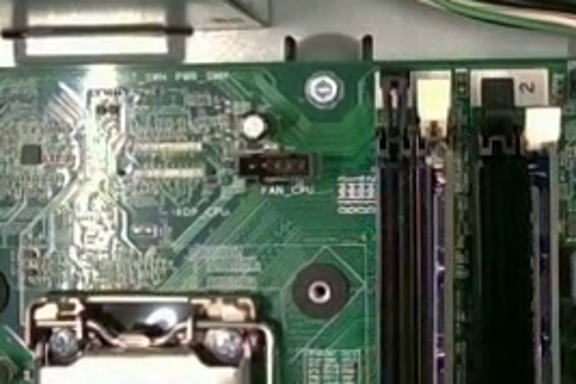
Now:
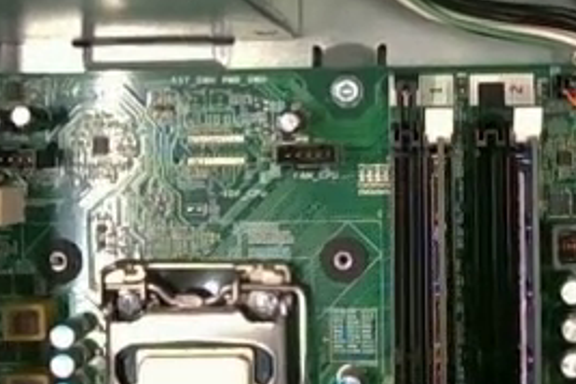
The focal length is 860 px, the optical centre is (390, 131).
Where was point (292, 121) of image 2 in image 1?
[257, 125]
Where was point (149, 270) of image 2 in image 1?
[88, 304]
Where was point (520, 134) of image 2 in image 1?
[533, 141]
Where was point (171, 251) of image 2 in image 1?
[115, 281]
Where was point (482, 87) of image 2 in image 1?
[486, 84]
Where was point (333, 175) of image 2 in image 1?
[308, 190]
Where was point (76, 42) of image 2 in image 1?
[6, 32]
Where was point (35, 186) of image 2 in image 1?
out of view
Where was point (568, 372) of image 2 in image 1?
out of view
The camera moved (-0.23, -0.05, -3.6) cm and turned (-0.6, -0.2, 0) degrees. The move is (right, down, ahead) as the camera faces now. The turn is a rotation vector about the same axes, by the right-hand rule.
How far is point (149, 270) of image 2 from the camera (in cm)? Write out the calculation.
Match in image 1: (88, 304)
Lens distortion: small
With the camera's turn undone = (88, 304) rotated by (0.6, 0.2, 0) degrees = (92, 294)
Disparity in x = 92 - 149 = -57 px
Pixels from centre = 92 - 390 = -298 px
Depth = (focal length · move right - pixels from centre · move ahead) / disparity = (860 · (-0.23) - (-298) · (-3.6)) / (-57) = (-197.8 - 1072.8) / (-57) = -1270.6 / (-57) = 22.3 cm
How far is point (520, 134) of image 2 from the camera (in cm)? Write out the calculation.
Match in image 1: (533, 141)
Lens distortion: small
With the camera's turn undone = (533, 141) rotated by (0.6, 0.2, 0) degrees = (536, 132)
Disparity in x = 536 - 520 = 16 px
Pixels from centre = 536 - 390 = 146 px
Depth = (focal length · move right - pixels from centre · move ahead) / disparity = (860 · (-0.23) - 146 · (-3.6)) / 16 = (-197.8 - (-525.6)) / 16 = 327.8 / 16 = 20.5 cm
